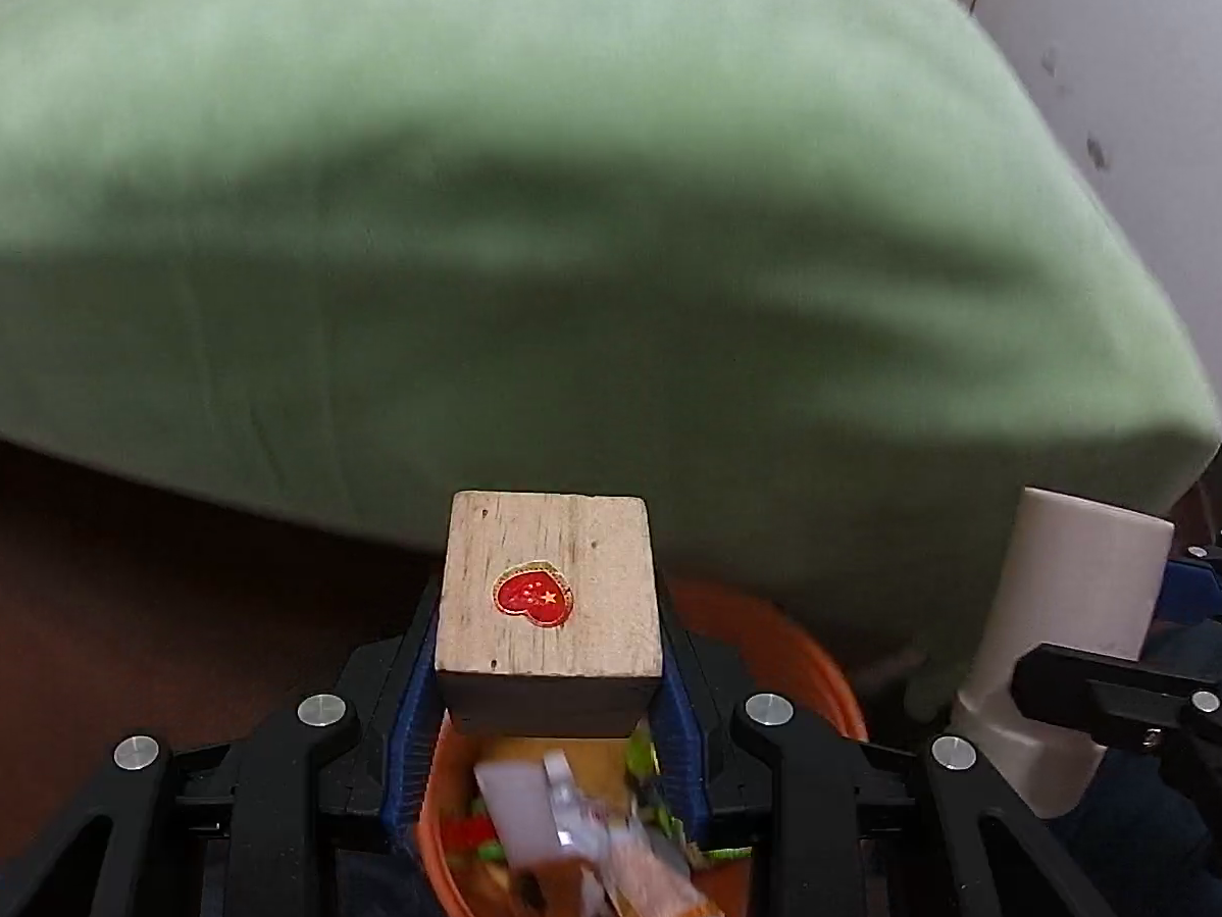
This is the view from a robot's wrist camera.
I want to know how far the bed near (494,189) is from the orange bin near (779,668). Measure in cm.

30.7

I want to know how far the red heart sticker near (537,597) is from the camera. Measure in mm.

97

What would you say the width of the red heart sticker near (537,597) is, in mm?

12

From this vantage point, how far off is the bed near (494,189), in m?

0.179

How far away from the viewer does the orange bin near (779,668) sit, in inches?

13.4

